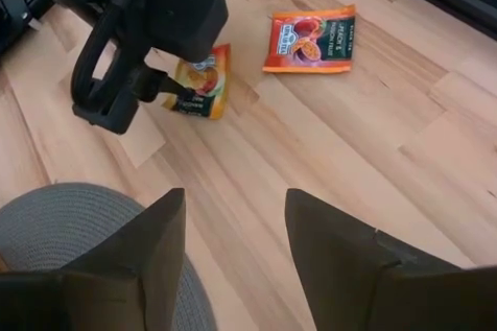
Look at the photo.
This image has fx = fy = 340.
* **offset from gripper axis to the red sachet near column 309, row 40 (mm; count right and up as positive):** [82, 37]
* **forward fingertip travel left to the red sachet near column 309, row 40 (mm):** 223
